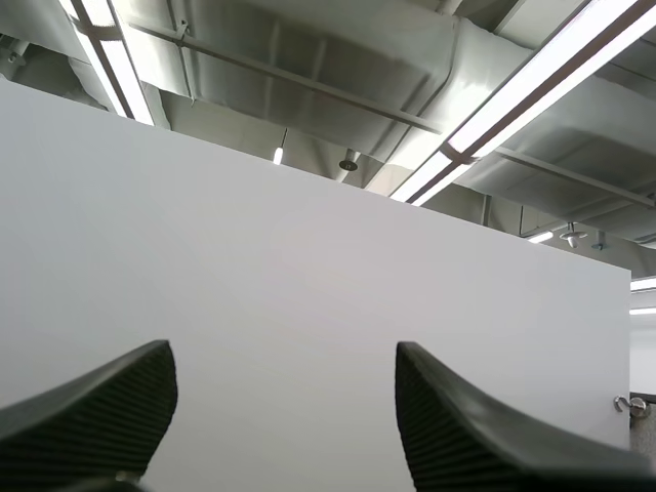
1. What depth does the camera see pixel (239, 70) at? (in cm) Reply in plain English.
The range from the camera to pixel (239, 70) is 200.2 cm.
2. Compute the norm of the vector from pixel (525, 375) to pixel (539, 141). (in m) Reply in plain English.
A string stretched from pixel (525, 375) to pixel (539, 141) would measure 1.773 m.
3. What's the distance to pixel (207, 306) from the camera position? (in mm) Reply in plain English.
The z-distance from the camera to pixel (207, 306) is 295 mm.
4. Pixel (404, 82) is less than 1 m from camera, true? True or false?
false
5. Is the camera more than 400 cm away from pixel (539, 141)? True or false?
false
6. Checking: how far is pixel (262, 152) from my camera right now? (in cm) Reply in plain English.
Measured from the camera, pixel (262, 152) is 325.3 cm away.
